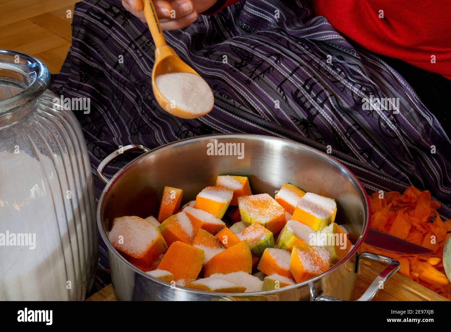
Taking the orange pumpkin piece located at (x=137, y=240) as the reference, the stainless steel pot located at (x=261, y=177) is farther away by 12.0 cm.
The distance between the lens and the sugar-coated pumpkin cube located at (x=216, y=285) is 63.2 cm.
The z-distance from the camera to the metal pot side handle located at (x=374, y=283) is 63.5 cm.
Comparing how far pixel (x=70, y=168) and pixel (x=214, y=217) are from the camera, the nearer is pixel (x=70, y=168).
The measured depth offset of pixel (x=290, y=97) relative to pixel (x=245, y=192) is 15.6 cm.
